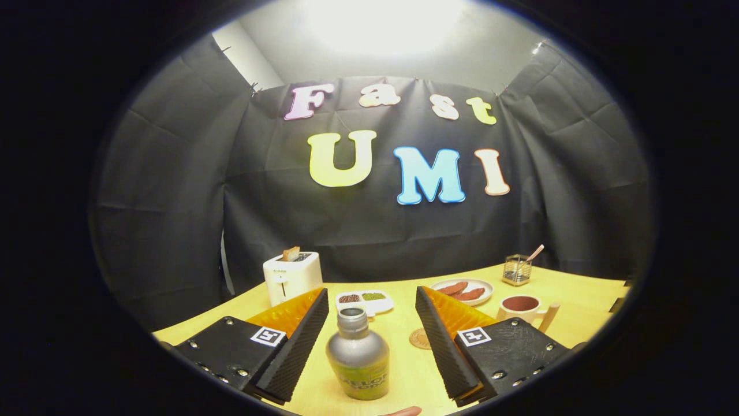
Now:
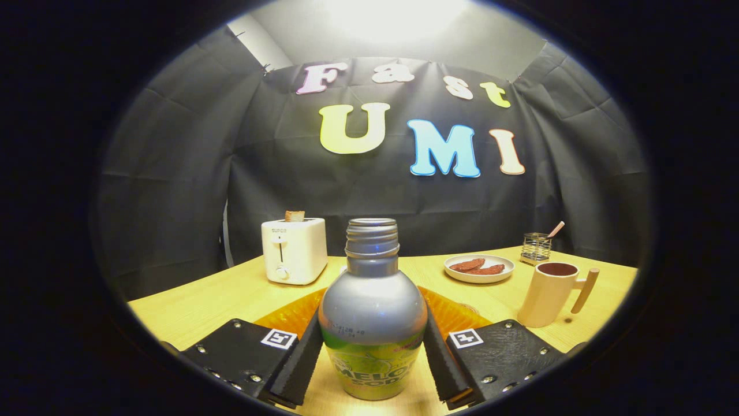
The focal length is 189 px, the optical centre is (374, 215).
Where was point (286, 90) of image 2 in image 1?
[274, 115]
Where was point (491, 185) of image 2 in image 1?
[476, 207]
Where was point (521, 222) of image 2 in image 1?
[506, 240]
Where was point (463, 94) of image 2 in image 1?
[449, 114]
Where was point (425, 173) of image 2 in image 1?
[411, 202]
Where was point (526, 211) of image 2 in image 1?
[511, 229]
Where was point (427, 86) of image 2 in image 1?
[413, 108]
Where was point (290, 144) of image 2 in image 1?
[280, 175]
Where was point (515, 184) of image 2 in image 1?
[500, 204]
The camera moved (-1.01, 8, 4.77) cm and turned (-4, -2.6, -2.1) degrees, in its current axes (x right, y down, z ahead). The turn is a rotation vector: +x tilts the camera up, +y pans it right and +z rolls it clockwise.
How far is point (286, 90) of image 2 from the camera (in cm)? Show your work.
Same point in image 1: (274, 115)
Lens distortion: too large to triangulate
Depth ≈ 73.2 cm
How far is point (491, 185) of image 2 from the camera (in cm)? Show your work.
Same point in image 1: (476, 207)
Lens distortion: too large to triangulate
Depth ≈ 74.5 cm
